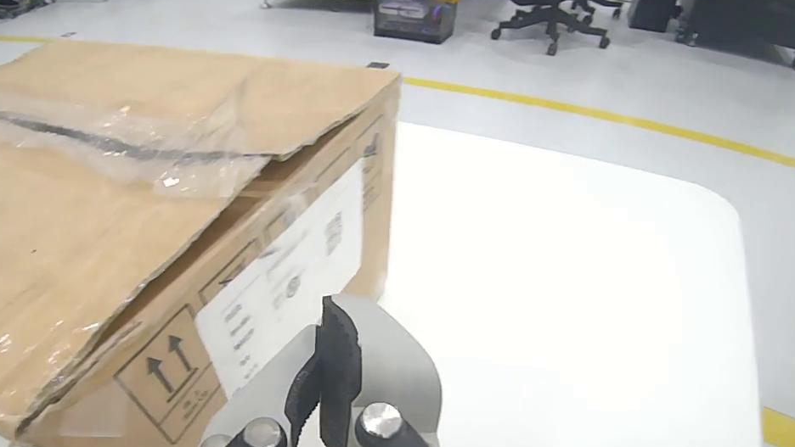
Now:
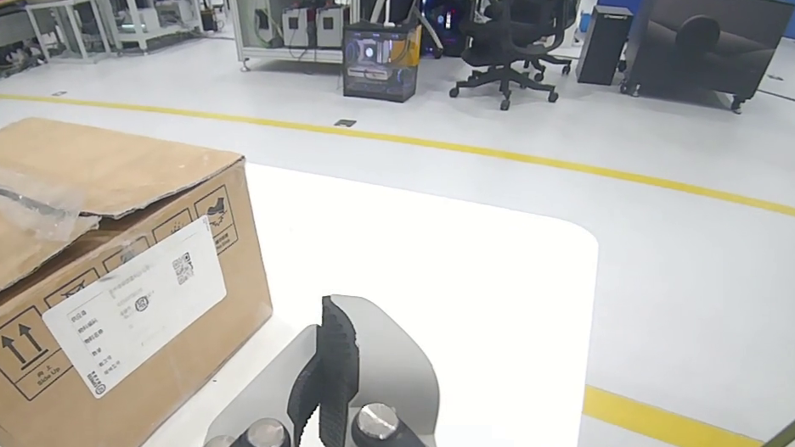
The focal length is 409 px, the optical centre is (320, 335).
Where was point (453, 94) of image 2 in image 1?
[494, 36]
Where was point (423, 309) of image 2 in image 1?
[543, 287]
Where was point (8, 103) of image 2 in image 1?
[16, 43]
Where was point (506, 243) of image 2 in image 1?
[628, 207]
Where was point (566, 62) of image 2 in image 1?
[617, 5]
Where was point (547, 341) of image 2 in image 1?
[701, 335]
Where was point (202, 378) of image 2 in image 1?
hidden
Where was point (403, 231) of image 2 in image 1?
[500, 189]
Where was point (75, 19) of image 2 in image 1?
out of view
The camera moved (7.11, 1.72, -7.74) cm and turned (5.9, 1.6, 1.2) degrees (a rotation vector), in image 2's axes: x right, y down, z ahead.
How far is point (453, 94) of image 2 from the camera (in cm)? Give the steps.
In image 1: (494, 36)
Lens distortion: too large to triangulate
Depth ~ 273.9 cm
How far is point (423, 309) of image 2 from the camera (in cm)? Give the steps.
In image 1: (543, 287)
Lens distortion: too large to triangulate
Depth ~ 41.7 cm
